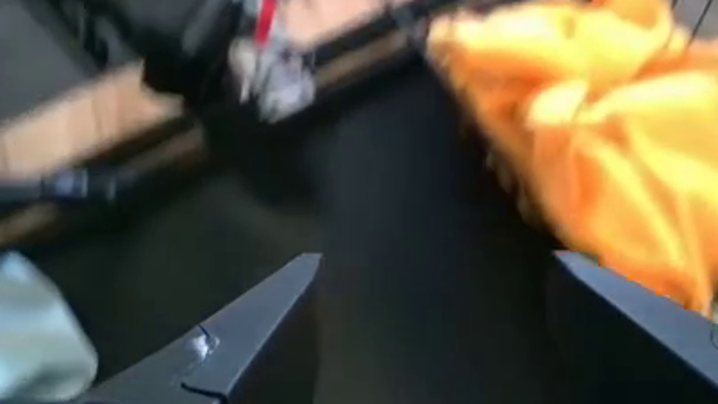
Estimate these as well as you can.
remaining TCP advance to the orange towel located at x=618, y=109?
The forward offset of the orange towel located at x=618, y=109 from the gripper's fingertips along the approach axis is 8.6 inches.
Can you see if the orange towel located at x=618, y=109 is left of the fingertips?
nope
